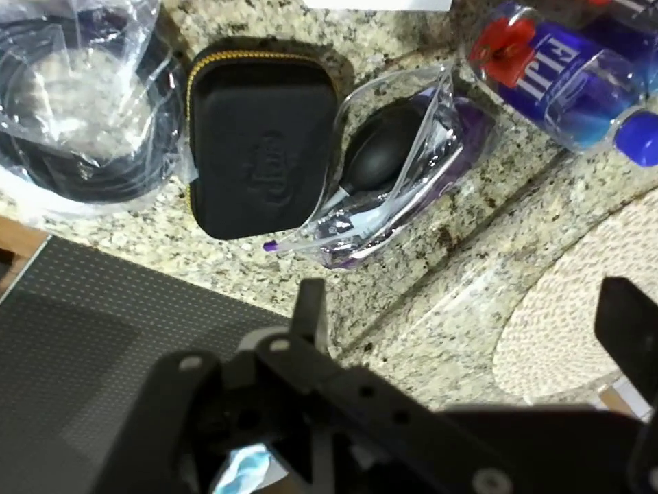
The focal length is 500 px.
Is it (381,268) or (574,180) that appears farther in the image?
(381,268)

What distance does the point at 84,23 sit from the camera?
0.961 ft

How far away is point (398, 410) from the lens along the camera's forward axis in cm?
8.6

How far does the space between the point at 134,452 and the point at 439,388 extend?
50.0 centimetres

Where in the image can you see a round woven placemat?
(642, 274)

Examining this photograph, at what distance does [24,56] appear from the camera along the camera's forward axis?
0.302m

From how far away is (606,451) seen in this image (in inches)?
3.22

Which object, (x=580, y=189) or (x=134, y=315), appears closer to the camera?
(x=580, y=189)

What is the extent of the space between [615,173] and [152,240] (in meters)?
0.393

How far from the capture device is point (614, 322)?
142mm

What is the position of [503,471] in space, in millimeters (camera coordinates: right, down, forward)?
(25, 32, 69)

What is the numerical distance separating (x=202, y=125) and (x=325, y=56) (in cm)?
11.1

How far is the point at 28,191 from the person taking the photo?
35.8 cm

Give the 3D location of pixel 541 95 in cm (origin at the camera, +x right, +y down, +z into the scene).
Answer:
(14.4, -10.2, 32.9)

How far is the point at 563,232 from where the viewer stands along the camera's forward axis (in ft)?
1.401

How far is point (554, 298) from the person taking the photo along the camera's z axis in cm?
48.8

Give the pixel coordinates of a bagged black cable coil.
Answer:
(166,117)

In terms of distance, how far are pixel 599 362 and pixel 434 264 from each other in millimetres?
348

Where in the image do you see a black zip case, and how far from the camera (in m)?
(262,148), 0.352 m

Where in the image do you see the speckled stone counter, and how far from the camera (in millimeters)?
[375,292], 512 millimeters

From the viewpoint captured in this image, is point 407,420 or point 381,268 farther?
point 381,268
